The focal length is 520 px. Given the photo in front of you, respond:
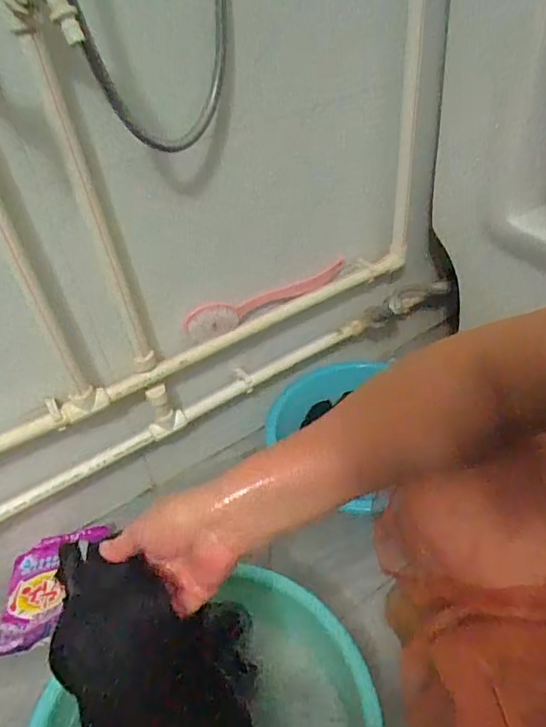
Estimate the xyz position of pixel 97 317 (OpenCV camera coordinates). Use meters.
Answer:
(-0.246, -0.064, 0.722)

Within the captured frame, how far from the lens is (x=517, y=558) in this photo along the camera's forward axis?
39.0 cm

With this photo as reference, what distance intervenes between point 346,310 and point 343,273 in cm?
8.2

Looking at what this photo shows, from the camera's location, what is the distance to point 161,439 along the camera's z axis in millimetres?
867

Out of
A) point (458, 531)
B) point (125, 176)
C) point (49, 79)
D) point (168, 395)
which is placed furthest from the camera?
point (168, 395)

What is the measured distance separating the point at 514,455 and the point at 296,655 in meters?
0.440

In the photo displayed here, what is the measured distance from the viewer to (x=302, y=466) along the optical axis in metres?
0.371

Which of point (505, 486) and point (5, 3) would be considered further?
point (5, 3)

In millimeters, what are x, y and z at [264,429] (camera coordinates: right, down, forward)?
(-18, 134, 1056)

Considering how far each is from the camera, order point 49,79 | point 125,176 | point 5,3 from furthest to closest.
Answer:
1. point 125,176
2. point 49,79
3. point 5,3

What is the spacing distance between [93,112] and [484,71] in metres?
0.572

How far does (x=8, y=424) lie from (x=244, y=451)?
0.466 meters

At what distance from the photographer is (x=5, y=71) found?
20.38 inches

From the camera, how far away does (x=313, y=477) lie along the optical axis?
37.3cm

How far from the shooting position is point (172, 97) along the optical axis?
0.703m

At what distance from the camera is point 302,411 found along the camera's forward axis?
41.44 inches

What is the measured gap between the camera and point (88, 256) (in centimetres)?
67.9

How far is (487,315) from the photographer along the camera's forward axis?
36.22 inches

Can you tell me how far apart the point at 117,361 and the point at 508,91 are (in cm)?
78.5

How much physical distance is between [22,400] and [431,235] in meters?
0.753

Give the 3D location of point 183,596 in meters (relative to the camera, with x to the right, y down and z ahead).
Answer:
(-0.068, 0.178, 0.394)

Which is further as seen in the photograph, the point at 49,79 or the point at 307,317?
the point at 307,317

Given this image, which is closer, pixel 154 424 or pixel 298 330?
pixel 154 424
